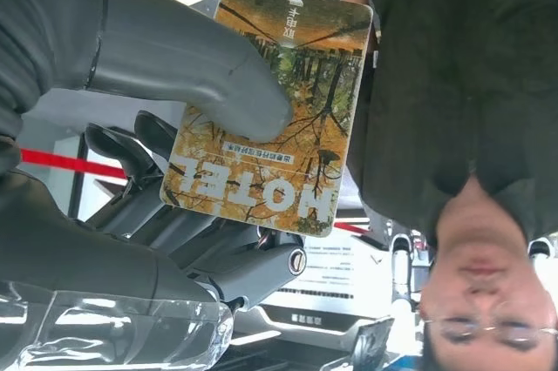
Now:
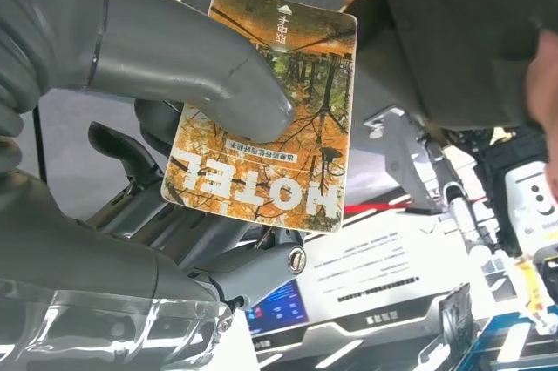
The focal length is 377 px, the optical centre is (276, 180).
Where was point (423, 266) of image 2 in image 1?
[360, 288]
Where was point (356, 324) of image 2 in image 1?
[280, 316]
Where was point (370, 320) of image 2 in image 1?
[294, 318]
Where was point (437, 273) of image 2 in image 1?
[369, 299]
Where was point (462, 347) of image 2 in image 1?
out of view
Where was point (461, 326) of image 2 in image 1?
[371, 354]
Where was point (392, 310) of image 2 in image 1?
[318, 316]
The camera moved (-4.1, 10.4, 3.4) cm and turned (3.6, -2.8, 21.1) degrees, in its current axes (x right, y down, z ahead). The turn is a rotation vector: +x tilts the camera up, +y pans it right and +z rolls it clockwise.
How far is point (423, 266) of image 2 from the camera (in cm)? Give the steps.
In image 1: (360, 288)
Lens distortion: small
Corrected for the turn = (360, 288) rotated by (-3.6, 2.8, -21.1) degrees = (420, 273)
Shift in y = 273 - 266 = 7 px, too small to triangulate
Depth by eye ≈ 633.3 cm
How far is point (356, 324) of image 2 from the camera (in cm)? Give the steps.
In image 1: (280, 316)
Lens distortion: small
Corrected for the turn = (280, 316) rotated by (-3.6, 2.8, -21.1) degrees = (353, 329)
Shift in y = 329 - 324 = 5 px, too small to triangulate
Depth by eye ≈ 690.2 cm
